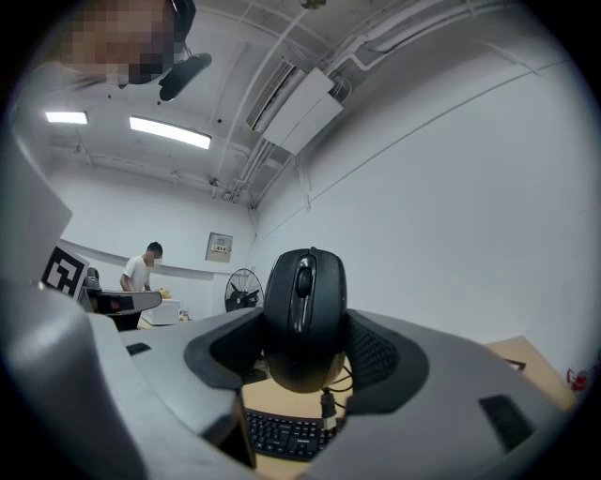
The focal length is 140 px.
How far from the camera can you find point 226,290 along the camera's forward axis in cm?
170.2

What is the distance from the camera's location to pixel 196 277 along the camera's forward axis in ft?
6.763

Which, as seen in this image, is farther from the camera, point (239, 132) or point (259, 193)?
point (259, 193)

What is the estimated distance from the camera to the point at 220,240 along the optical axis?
2.434m

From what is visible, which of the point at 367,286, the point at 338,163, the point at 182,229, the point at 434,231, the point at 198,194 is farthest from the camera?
the point at 198,194

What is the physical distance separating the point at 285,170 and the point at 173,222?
2159 millimetres

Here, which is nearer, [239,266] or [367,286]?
[367,286]

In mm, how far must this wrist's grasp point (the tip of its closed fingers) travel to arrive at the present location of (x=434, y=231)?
889

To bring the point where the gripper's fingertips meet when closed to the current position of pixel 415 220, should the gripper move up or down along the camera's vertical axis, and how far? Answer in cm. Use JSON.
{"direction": "up", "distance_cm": 16.7}

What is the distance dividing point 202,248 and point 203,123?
6.601 ft

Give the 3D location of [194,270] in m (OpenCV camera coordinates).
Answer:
(-1.873, 0.526, 2.066)

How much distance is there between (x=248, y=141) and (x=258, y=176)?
2.100 ft

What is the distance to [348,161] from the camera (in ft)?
4.008

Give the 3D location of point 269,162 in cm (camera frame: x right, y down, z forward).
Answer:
(-55.0, -126.5, 211.4)

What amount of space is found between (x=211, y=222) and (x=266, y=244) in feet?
3.866

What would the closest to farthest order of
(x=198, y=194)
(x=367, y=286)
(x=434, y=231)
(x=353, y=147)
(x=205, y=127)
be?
(x=434, y=231), (x=367, y=286), (x=353, y=147), (x=205, y=127), (x=198, y=194)

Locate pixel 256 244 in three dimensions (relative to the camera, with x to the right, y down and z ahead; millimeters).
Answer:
(-919, 83, 2702)

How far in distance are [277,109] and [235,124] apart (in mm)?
554

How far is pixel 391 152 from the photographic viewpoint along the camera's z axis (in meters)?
0.882

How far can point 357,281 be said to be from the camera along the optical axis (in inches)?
37.26

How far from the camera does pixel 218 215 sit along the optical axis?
2.514m

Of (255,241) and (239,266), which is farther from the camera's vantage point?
(255,241)

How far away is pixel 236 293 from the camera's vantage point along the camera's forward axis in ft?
5.235

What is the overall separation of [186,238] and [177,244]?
0.618 ft

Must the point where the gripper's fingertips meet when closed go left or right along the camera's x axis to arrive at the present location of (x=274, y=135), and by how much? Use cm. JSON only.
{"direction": "left", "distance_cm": 33.2}

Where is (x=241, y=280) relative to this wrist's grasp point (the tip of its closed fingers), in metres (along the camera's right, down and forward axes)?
(-0.765, 0.457, 1.545)

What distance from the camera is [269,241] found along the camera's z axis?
7.331 feet
